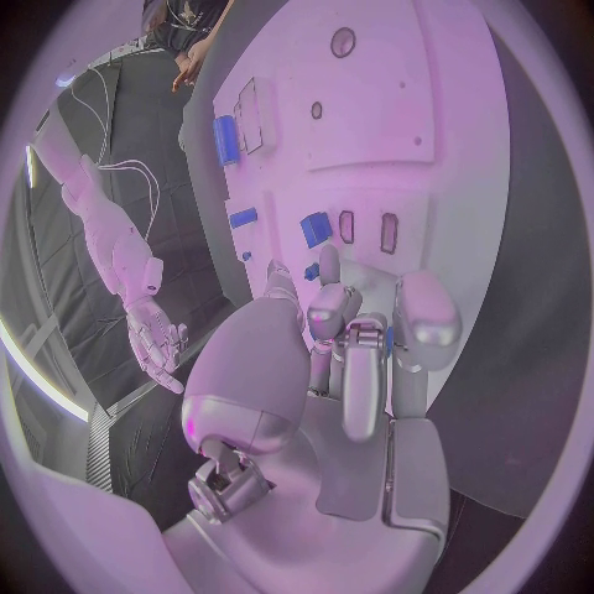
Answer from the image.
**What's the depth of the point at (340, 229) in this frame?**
The point at (340, 229) sits about 0.140 m away.

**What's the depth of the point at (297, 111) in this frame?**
The point at (297, 111) sits about 0.120 m away.

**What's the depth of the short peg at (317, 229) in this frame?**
The short peg at (317, 229) sits about 0.135 m away.

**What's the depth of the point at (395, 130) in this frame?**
The point at (395, 130) sits about 0.075 m away.

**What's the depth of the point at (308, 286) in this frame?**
The point at (308, 286) sits about 0.224 m away.

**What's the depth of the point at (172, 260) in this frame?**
The point at (172, 260) sits about 0.933 m away.

